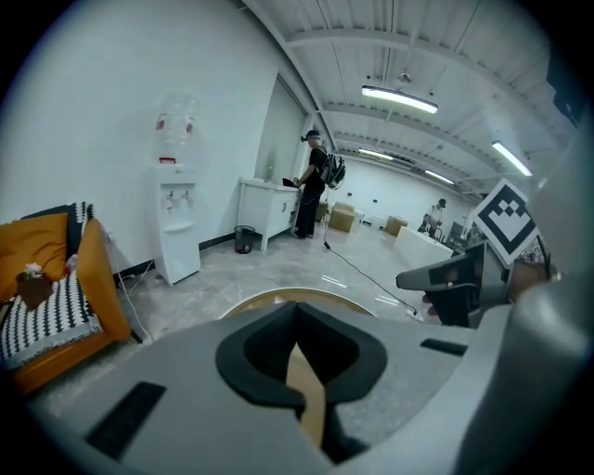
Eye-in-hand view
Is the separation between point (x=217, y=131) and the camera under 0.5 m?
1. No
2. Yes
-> 1
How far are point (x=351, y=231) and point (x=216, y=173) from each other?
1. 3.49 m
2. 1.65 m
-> 1
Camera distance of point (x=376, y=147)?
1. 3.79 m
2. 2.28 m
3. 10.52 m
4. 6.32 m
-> 1
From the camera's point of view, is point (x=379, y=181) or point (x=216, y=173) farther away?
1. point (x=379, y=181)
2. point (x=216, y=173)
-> 1
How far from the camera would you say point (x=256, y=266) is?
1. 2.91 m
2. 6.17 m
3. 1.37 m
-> 3
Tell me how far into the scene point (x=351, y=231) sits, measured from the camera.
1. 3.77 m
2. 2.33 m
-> 1
